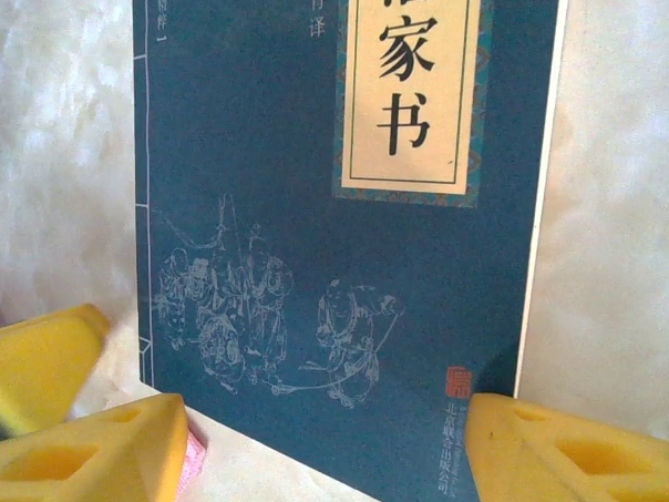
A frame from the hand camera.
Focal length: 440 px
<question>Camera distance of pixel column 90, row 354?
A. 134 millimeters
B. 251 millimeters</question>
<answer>A.</answer>
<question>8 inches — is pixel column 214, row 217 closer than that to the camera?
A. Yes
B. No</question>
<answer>A.</answer>
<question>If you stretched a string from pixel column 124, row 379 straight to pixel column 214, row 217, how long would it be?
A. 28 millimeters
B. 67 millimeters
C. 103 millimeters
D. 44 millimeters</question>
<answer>C.</answer>
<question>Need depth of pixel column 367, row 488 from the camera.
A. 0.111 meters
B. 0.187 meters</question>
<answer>A.</answer>
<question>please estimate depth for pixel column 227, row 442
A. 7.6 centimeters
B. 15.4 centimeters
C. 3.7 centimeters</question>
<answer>B.</answer>
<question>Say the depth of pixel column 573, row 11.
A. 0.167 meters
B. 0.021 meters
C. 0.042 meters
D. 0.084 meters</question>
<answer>D.</answer>
